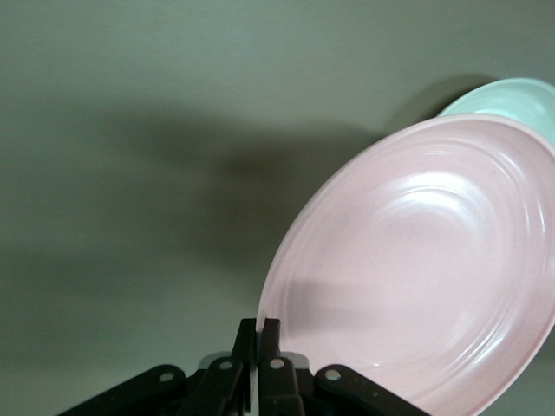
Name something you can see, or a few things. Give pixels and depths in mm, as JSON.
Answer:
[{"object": "pink plate", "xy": [425, 268], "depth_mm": 168}]

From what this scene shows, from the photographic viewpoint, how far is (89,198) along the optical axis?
274 mm

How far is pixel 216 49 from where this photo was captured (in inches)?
9.93

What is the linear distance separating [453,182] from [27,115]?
11.20 inches

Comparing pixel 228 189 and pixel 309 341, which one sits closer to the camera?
pixel 309 341

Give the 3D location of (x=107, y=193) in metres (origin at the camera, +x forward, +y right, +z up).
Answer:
(0.276, -0.143, 0.015)

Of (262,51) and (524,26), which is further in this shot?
(524,26)

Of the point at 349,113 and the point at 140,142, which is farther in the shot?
the point at 349,113

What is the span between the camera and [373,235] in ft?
0.505

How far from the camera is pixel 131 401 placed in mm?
97

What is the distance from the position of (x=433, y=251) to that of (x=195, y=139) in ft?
0.647

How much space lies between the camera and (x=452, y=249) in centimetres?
16.7

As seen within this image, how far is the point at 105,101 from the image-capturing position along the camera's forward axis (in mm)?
250

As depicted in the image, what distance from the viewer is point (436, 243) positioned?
164mm

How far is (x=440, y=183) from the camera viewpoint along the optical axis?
0.151 metres

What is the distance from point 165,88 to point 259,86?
0.073m

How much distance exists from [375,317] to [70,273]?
0.870ft

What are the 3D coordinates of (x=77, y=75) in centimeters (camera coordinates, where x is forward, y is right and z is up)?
(24.0, -14.6, 9.8)
